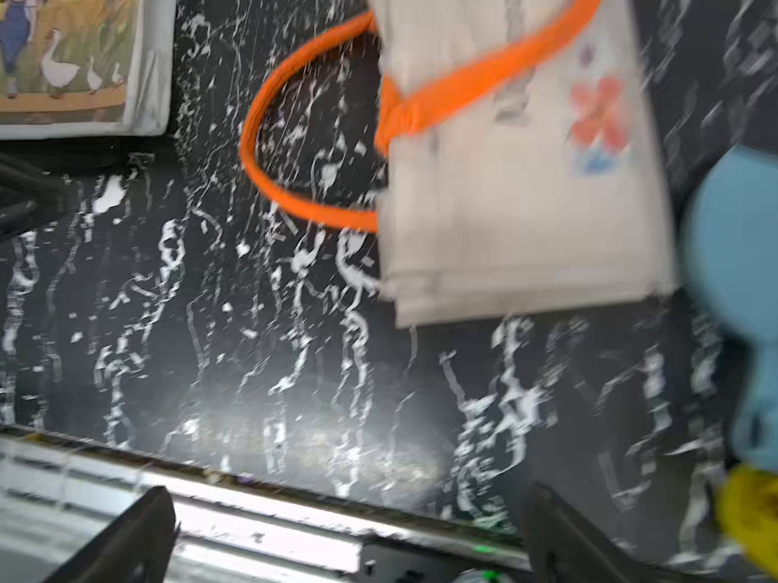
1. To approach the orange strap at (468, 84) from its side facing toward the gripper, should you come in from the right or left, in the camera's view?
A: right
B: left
B: left
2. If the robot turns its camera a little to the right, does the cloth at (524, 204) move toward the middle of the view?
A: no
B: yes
B: yes
